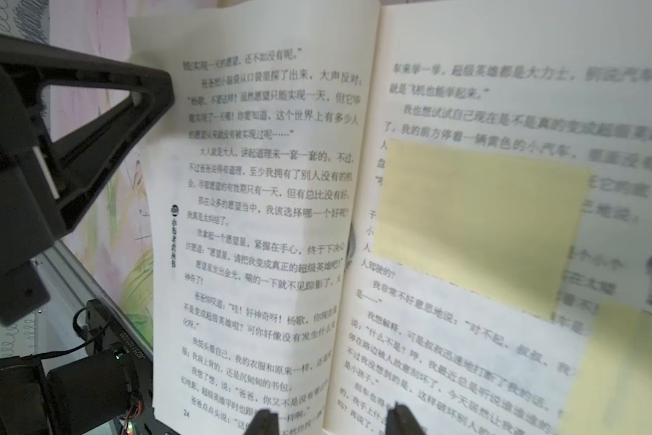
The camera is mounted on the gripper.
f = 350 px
For my lab report, what is the width of the sticky note? (in meters)
0.05 m

Find the depth of the sticky note. (in meters)
0.14 m

